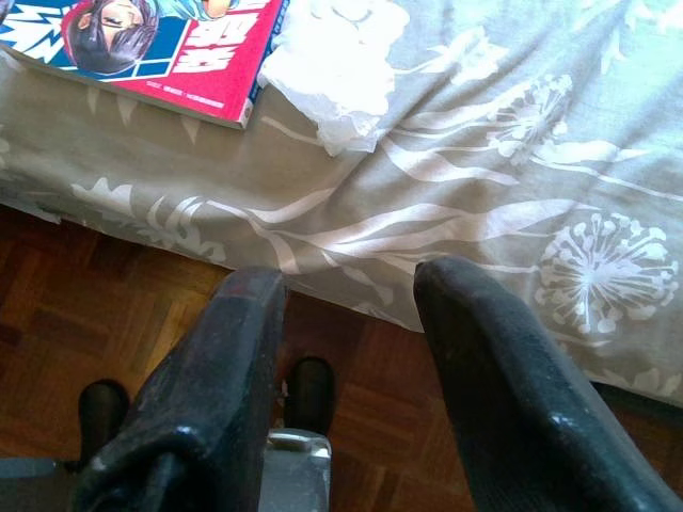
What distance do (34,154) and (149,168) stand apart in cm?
9.1

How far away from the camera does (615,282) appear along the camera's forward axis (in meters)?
0.290

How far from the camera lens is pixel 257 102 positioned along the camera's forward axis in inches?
10.40

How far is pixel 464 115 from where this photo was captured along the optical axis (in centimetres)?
26.5

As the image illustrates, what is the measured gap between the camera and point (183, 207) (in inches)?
11.85

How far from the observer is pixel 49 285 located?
717 millimetres

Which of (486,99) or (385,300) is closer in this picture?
(486,99)

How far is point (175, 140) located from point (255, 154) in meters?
0.055

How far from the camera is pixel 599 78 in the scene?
268mm

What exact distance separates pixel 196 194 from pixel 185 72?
0.254 feet

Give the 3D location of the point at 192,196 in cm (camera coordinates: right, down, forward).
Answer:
(-9.9, -4.0, 29.3)

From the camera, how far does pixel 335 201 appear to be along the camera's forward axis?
27.8cm

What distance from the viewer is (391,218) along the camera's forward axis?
279 millimetres

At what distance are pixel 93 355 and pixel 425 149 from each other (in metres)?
0.681

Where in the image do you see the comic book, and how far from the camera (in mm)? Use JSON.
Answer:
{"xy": [151, 48], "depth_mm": 259}

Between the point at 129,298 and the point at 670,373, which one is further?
the point at 129,298

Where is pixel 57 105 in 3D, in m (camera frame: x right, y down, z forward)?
(-0.184, -0.098, 0.279)
